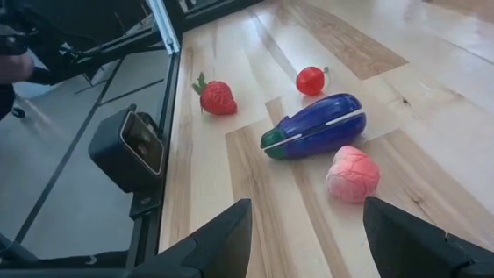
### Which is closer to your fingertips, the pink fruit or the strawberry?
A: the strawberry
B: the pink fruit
B

